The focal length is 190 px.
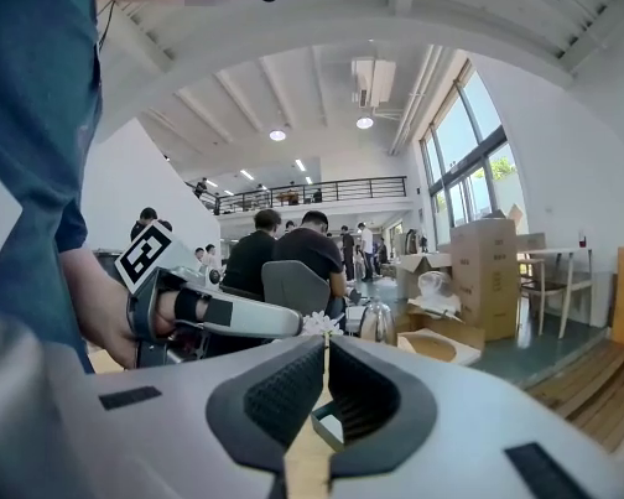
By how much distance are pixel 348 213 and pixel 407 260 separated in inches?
156.75

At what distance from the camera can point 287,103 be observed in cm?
496.7

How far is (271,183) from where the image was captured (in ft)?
24.09

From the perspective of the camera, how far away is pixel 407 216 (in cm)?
595.4

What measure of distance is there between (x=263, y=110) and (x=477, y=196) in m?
6.56

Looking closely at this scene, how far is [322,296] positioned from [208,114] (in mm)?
7020

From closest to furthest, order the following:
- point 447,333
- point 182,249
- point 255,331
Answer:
point 255,331 < point 182,249 < point 447,333

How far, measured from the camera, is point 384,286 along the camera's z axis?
4338 millimetres

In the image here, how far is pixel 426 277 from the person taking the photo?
1598 mm

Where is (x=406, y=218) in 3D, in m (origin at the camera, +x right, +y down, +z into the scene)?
(3.342, -1.090, 6.081)

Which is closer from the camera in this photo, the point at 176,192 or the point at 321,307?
the point at 321,307

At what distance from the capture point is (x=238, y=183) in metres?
7.36

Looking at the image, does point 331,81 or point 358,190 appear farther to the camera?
point 358,190

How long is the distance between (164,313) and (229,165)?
7.85m

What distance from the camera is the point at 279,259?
112.0 cm

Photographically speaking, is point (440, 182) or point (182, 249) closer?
point (182, 249)

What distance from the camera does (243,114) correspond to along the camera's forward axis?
5279 mm

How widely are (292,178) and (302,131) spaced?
6.032 ft

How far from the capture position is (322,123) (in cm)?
591.1

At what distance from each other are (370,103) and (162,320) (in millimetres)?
5904

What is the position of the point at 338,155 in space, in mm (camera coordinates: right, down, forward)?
(923, -3366, 6188)

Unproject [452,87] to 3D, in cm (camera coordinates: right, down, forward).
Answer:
(304.6, -359.1, 265.1)

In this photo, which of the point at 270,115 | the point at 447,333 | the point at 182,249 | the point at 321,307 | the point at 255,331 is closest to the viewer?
the point at 255,331
